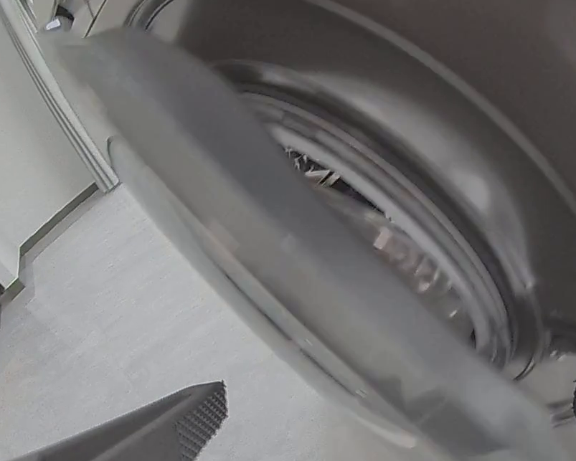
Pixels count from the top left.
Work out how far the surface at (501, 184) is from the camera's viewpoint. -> 0.11 m.
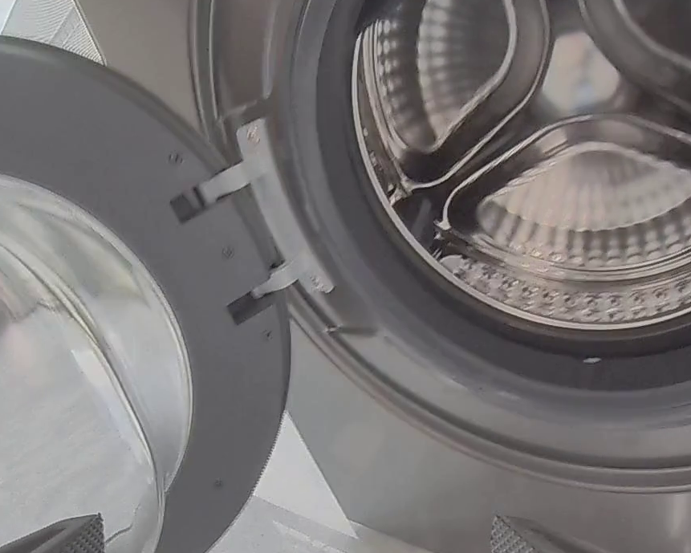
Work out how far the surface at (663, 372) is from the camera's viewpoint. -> 0.22 m.
